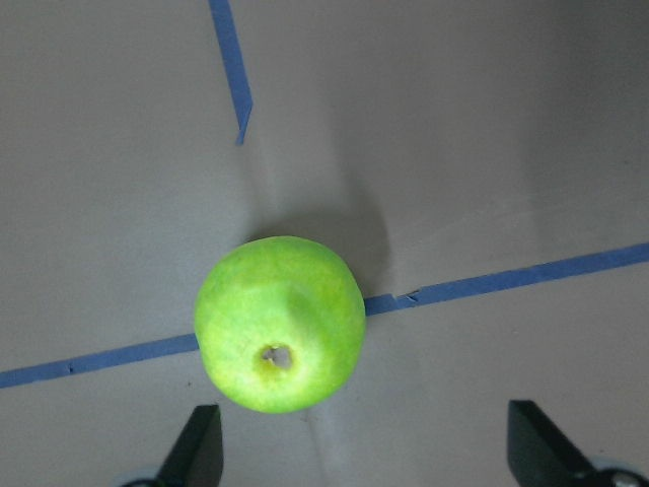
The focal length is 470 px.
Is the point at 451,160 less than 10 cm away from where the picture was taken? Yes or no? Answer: No.
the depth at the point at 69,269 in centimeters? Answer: 26.3
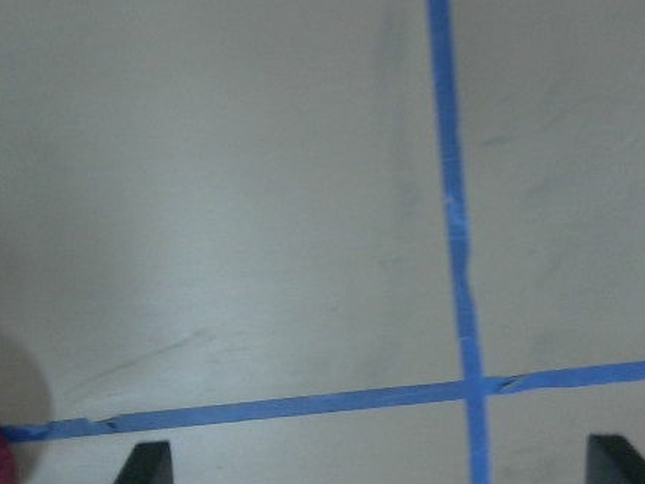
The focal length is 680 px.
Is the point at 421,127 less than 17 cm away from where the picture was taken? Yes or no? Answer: No.
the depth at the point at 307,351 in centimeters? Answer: 32.9
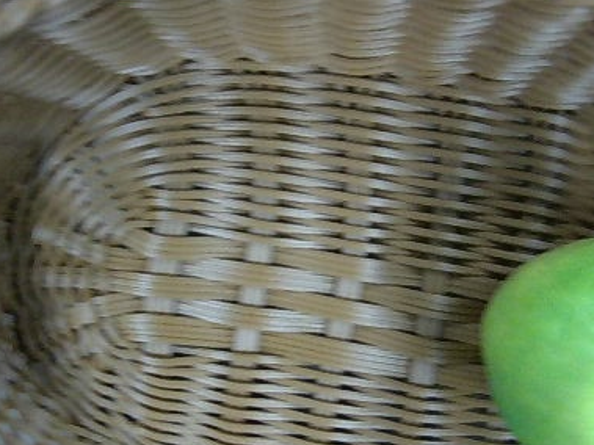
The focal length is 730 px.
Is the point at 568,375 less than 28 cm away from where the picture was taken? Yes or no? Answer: Yes.
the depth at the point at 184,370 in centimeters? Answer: 26.2
